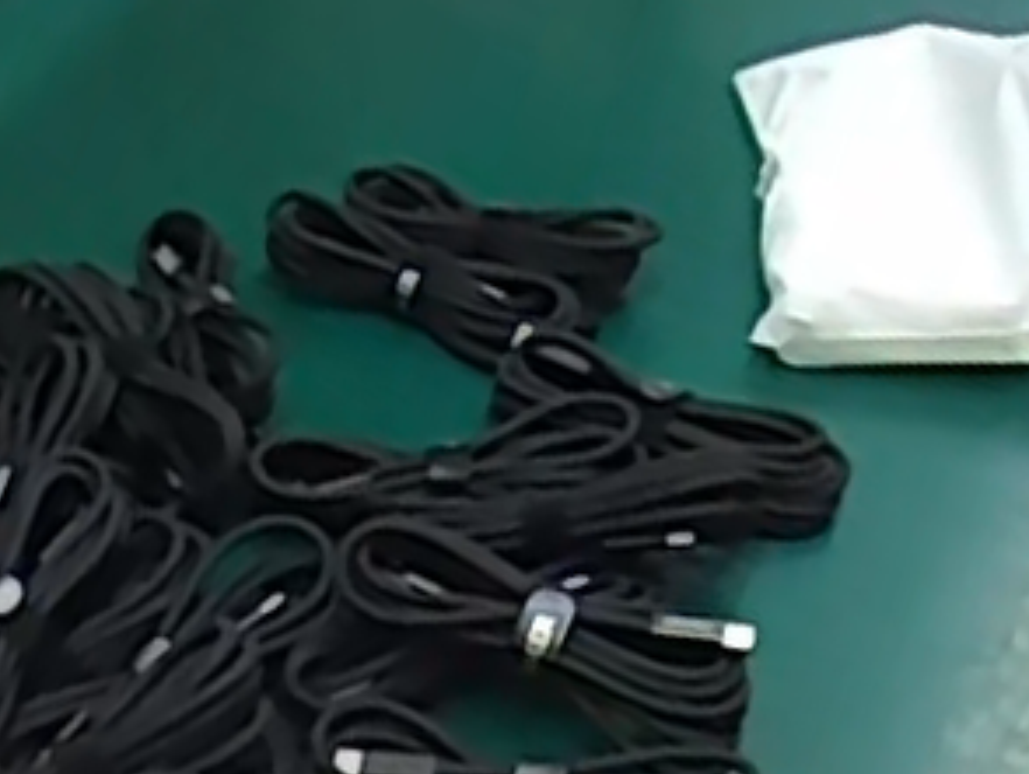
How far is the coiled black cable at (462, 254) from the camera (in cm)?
67.5
